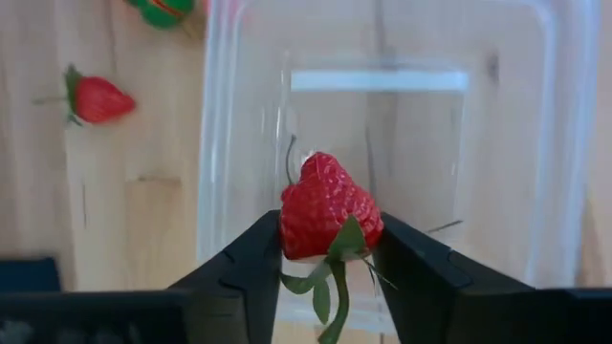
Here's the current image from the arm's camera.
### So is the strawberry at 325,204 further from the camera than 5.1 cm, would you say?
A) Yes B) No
A)

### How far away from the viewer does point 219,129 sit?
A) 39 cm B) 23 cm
B)

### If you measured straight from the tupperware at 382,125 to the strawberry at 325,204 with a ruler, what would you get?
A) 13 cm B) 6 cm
A)

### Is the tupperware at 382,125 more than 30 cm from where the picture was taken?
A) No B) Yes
A)

